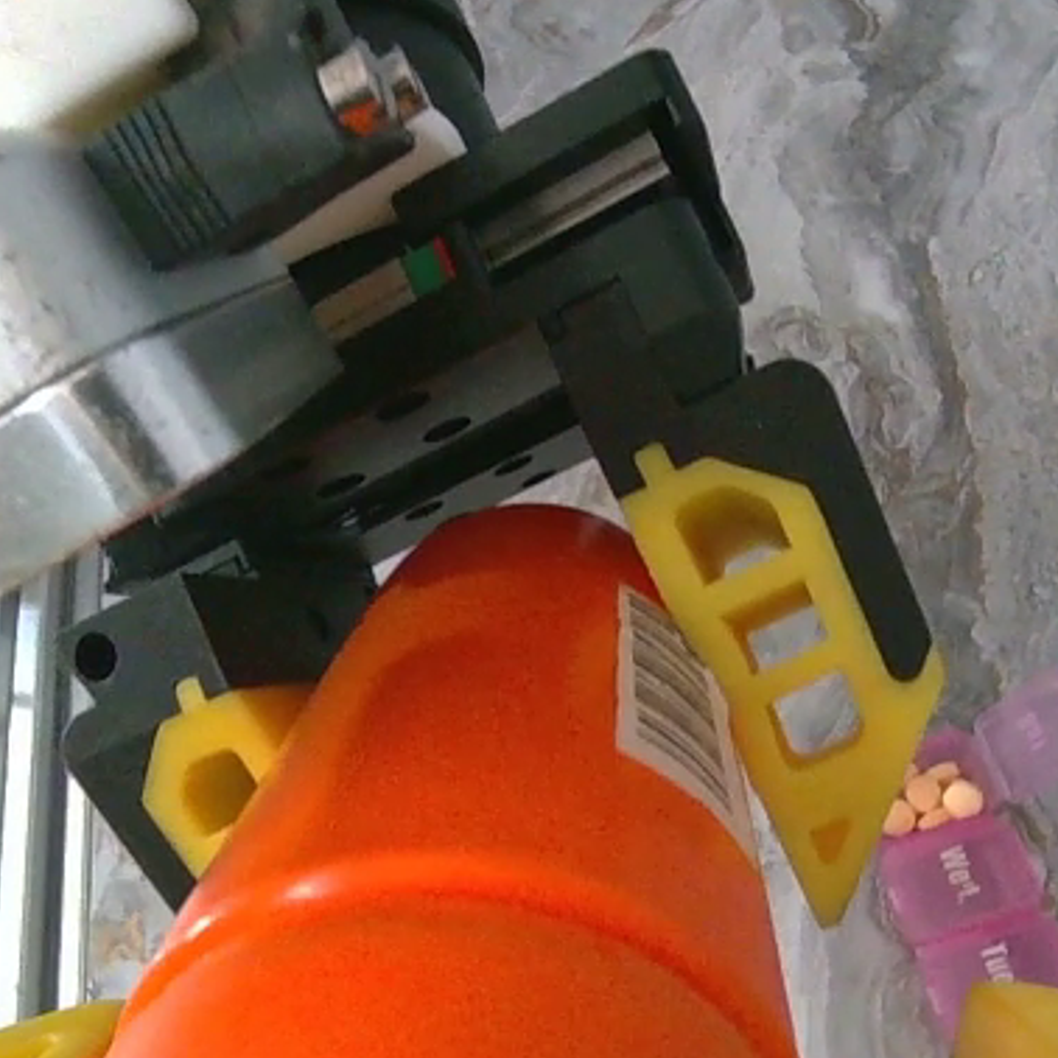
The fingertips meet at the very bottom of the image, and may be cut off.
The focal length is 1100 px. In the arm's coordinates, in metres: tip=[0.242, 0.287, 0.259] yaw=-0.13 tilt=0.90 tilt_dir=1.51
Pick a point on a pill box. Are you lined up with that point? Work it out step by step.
Pill box: at (989, 849)
Where the gripper would land, going straight down: (561, 1044)
Gap right in the image ≈ 0.105 m
Gap up in the image ≈ 0.070 m
Image right, in the arm's axes = (cos(yaw), sin(yaw)) = (cos(-0.13), sin(-0.13)) = (0.992, -0.130)
Image up, in the arm's axes = (-sin(yaw), cos(yaw)) = (0.130, 0.992)
Move = gap right × image right + gap up × image up = 0.105 × (0.992, -0.130) + 0.070 × (0.130, 0.992) = (0.113, 0.056) m
Goal = tip + move = (0.242, 0.287) + (0.113, 0.056) = (0.355, 0.343) m
Distance to move = √(0.113² + 0.056²) = 0.126 m
Lined up (within 0.02 m)? 0.126 ≥ 0.02, so no
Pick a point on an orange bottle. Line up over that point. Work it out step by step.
Orange bottle: at (463, 908)
Where the gripper would land, going straight down: (561, 1044)
Gap right in the image ≈ -0.004 m
Gap up in the image ≈ 0.006 m
Image right, in the arm's axes = (cos(yaw), sin(yaw)) = (cos(-0.13), sin(-0.13)) = (0.992, -0.130)
Image up, in the arm's axes = (-sin(yaw), cos(yaw)) = (0.130, 0.992)
Move = gap right × image right + gap up × image up = -0.004 × (0.992, -0.130) + 0.006 × (0.130, 0.992) = (-0.003, 0.006) m
Goal = tip + move = (0.242, 0.287) + (-0.003, 0.006) = (0.239, 0.293) m
Distance to move = √((-0.003)² + 0.006²) = 0.007 m
Already lined up (within 0.02 m)? 0.007 < 0.02, so yes
